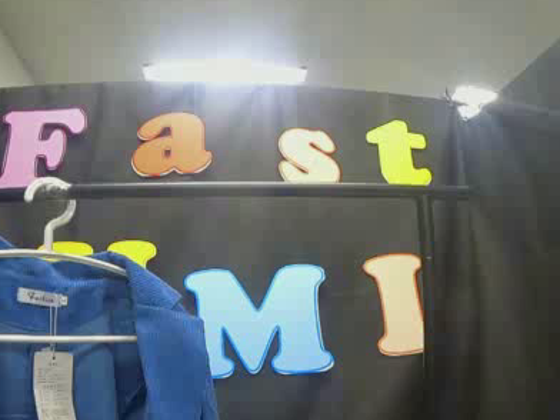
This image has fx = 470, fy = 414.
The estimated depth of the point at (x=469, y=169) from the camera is 125.6 centimeters.
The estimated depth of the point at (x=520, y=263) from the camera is 100.0 centimeters.
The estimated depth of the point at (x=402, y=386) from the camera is 97.3 centimeters.
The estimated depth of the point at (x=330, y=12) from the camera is 261.7 centimeters.
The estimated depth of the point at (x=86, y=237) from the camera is 111.4 centimeters.
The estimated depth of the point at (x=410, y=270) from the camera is 111.5 centimeters.
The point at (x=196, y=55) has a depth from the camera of 295.5 centimeters.
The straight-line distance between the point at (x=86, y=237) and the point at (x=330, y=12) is 227.4 centimeters.
